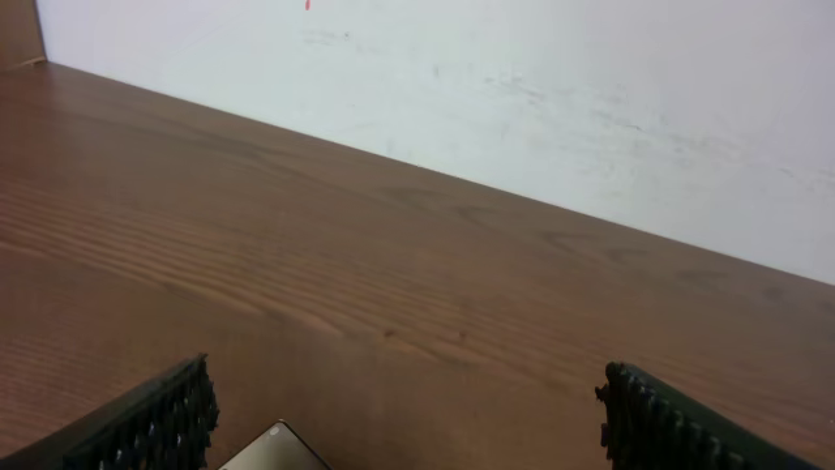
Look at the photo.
gripper has to go right for the phone seen at x=278, y=448? Reply YES or NO. NO
how far ahead of the gripper tips is the phone seen at x=278, y=448 along its axis
(Unit: cm) Digits only. 8.8
Measure how far the phone seen at x=278, y=448 sits above or below the gripper's centerline in the wrist view. (Unit: cm) Digits only. Count up as positive. -13.8
